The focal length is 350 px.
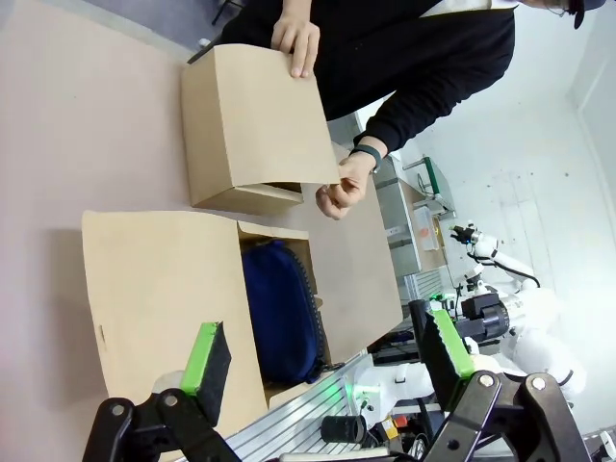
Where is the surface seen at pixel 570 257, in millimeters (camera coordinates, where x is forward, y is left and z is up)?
(2627, -2469, -201)

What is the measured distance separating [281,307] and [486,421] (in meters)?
0.443

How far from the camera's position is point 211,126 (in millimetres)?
464

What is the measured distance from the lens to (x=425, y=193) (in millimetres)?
2401

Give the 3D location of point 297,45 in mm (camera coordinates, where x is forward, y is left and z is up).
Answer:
(564, 18, 342)

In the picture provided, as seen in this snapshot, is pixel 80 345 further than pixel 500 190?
No

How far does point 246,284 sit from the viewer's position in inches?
20.91

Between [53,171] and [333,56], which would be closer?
[53,171]

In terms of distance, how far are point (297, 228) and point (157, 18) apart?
149.9 centimetres

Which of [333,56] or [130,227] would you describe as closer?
[130,227]

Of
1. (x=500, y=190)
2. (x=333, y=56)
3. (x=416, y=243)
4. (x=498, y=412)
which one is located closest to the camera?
(x=498, y=412)

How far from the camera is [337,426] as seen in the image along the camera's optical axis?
82.8 cm

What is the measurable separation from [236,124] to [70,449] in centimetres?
46.1

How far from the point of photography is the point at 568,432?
63 mm

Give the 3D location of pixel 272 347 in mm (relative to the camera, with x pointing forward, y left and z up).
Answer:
(495, 52, -165)

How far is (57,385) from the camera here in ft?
0.859

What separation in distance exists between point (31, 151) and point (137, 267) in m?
0.188

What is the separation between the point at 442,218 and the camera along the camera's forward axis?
8.968ft

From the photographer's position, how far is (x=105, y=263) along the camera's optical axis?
0.907 feet

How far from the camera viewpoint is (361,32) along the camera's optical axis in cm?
68.0

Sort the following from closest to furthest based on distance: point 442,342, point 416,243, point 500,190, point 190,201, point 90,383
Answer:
point 442,342 < point 90,383 < point 190,201 < point 416,243 < point 500,190

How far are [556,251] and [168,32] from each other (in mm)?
3517

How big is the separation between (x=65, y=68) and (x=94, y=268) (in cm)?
28.2
